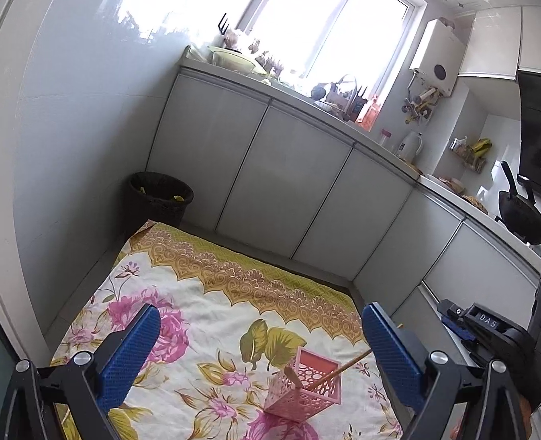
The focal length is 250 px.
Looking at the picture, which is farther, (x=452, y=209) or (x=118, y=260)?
(x=452, y=209)

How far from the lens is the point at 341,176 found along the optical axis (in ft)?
3.51

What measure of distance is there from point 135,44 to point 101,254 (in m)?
0.72

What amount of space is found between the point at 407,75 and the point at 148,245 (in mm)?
1834

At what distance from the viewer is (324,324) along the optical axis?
0.54 m

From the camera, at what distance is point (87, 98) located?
0.38 metres

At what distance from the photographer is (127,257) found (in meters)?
0.43

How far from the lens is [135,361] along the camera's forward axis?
0.08 meters

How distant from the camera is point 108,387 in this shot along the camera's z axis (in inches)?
2.16

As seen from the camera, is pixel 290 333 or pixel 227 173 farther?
pixel 227 173

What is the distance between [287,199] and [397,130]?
1.05 meters

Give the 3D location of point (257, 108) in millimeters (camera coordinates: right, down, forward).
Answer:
(-50, -449, 924)

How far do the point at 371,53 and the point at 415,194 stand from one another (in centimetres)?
112.0

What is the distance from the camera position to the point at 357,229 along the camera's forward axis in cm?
119.0

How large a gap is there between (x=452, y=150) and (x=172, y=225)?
1627 mm

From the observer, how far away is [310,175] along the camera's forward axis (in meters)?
1.06

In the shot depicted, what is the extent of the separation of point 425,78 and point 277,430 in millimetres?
1961

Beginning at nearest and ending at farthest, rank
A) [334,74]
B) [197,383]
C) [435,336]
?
[197,383]
[435,336]
[334,74]

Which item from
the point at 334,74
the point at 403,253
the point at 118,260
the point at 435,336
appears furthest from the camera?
the point at 334,74

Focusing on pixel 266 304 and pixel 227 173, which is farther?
pixel 227 173

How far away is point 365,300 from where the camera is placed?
116.5 centimetres

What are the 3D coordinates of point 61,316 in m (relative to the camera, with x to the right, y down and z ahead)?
(-0.604, 0.266, 0.483)

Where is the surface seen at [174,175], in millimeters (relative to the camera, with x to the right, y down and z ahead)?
(-414, -197, 1015)
